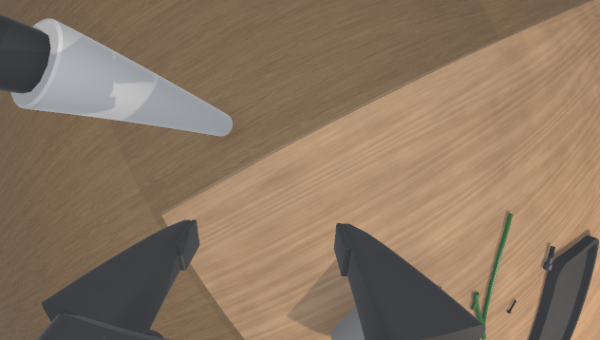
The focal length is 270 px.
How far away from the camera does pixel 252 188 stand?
0.606 ft

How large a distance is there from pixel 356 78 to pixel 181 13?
782mm

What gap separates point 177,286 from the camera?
102.2 centimetres

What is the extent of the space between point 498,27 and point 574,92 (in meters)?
1.280

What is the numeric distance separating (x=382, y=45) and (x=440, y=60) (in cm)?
28.4

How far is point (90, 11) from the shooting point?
0.880 meters

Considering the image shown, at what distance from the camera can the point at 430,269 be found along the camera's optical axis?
200mm

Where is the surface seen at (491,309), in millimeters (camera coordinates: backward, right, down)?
(-211, 210, 147)

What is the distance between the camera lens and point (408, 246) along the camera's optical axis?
196mm

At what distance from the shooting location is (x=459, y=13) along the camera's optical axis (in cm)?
99.8

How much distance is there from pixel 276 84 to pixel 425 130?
0.864 metres

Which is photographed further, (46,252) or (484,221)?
(46,252)

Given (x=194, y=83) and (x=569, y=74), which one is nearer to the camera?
(x=569, y=74)

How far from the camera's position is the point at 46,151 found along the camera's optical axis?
0.923 metres

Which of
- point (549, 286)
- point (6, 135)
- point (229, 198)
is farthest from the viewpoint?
point (6, 135)

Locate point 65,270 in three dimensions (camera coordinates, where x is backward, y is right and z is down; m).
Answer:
(-0.978, -1.268, 0.543)

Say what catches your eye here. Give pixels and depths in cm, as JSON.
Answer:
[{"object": "bolt", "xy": [549, 259], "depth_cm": 20.5}, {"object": "tray", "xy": [548, 302], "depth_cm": 20.5}]

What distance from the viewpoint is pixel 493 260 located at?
0.672 feet
